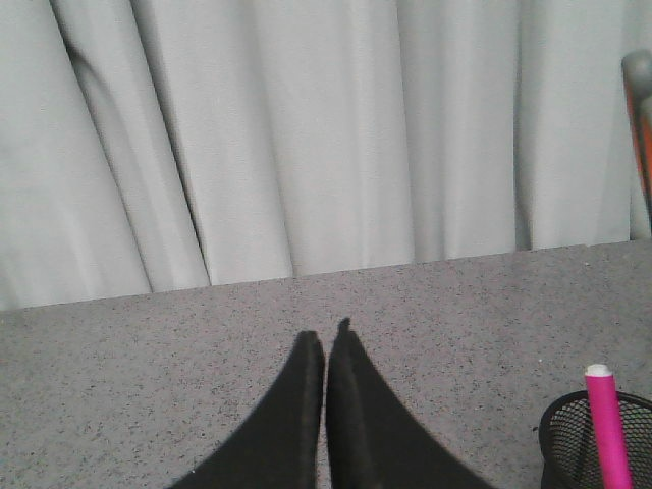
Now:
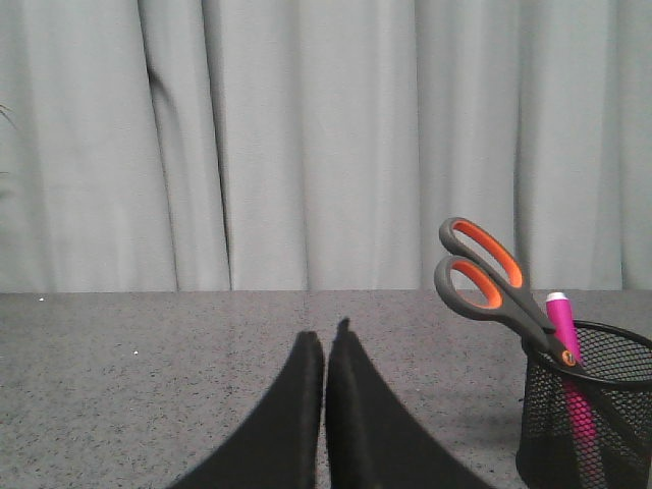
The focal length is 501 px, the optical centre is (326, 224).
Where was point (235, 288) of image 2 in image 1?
[214, 282]
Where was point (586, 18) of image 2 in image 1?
out of view
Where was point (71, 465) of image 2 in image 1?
out of view
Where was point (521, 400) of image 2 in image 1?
[533, 428]
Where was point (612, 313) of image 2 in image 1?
[622, 280]
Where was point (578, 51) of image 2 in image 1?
out of view
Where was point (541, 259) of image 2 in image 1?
[544, 217]
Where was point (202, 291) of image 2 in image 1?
[178, 289]
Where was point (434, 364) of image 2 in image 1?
[437, 379]
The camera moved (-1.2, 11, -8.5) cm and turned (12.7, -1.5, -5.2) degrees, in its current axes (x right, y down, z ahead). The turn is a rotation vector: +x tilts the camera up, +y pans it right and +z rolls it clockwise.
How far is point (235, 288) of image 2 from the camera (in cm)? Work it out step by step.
Same point in image 1: (214, 282)
Lens distortion: small
Corrected for the turn = (214, 282) rotated by (-12.7, 1.5, 5.2) degrees = (212, 388)
Shift in y = 388 - 288 = 100 px
Pixels from centre = 388 - 224 = 164 px
Depth = (focal length * move down - pixels from centre * move ahead) / shift = (501 * 11 - 164 * (-8.5)) / 100 = (5511 - (-1394)) / 100 = 6905 / 100 = 69.0 cm
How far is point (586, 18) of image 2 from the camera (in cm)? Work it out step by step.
Same point in image 1: out of view, so can't triangulate
Depth ~ 62.7 cm
